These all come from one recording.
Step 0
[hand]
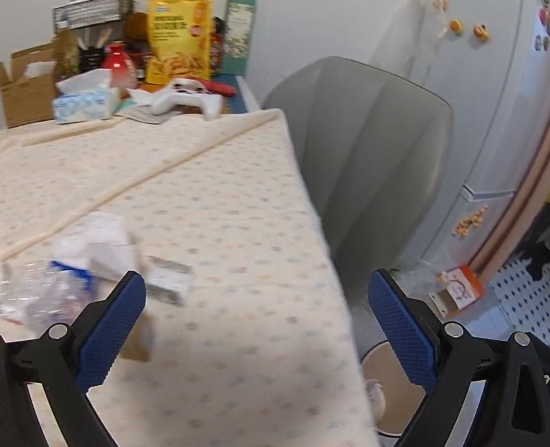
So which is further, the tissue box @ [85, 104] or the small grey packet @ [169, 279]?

the tissue box

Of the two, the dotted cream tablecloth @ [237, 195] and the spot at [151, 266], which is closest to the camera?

the spot at [151, 266]

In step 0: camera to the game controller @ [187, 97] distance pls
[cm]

51.5 centimetres

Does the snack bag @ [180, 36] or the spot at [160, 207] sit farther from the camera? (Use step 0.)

the snack bag @ [180, 36]

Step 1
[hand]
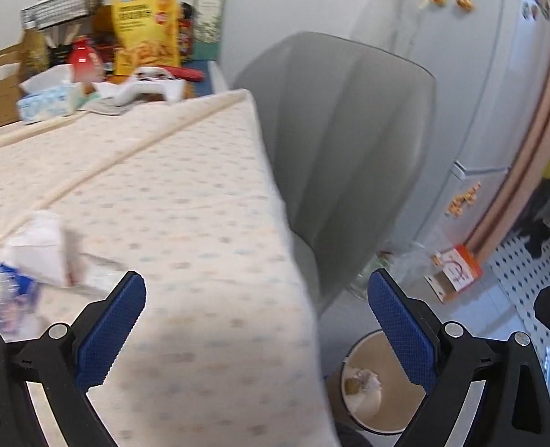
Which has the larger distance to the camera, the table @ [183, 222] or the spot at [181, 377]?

the table @ [183, 222]

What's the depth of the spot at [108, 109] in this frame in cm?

44.7 centimetres

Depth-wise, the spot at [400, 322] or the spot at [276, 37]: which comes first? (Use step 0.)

the spot at [400, 322]

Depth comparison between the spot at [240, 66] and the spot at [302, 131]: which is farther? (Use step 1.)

the spot at [240, 66]

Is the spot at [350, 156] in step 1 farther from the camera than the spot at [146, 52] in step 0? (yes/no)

no

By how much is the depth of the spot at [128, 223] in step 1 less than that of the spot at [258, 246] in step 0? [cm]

4.1 centimetres

